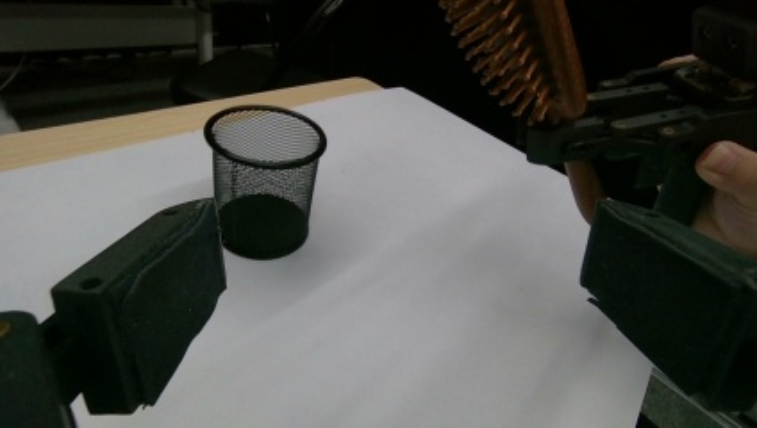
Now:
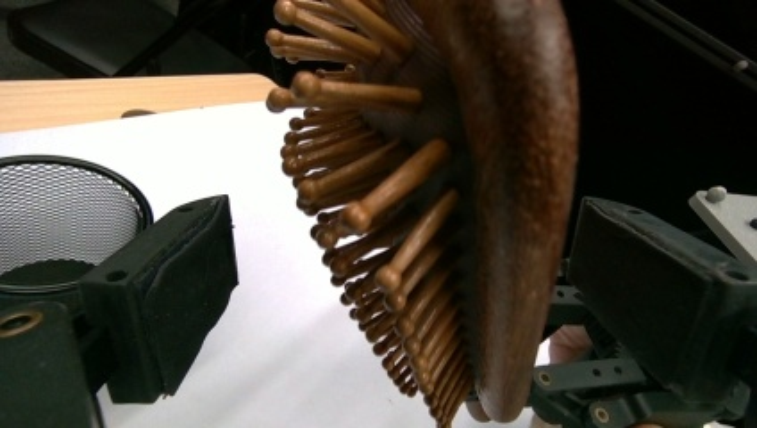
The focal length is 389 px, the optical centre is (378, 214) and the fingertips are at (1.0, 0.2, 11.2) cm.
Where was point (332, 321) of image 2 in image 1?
[470, 214]
